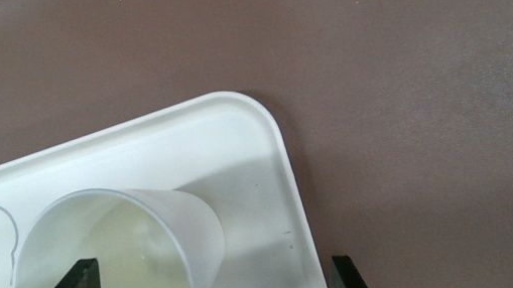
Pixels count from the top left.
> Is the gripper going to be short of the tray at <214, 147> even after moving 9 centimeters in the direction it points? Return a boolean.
false
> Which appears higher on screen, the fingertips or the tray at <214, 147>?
the tray at <214, 147>
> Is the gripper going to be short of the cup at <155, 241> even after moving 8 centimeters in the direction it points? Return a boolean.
false
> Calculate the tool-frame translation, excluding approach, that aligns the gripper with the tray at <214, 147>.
left: 0.4 centimeters, up: 3.7 centimeters
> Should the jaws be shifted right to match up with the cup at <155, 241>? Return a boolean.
false
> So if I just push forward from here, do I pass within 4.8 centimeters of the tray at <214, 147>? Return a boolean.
true
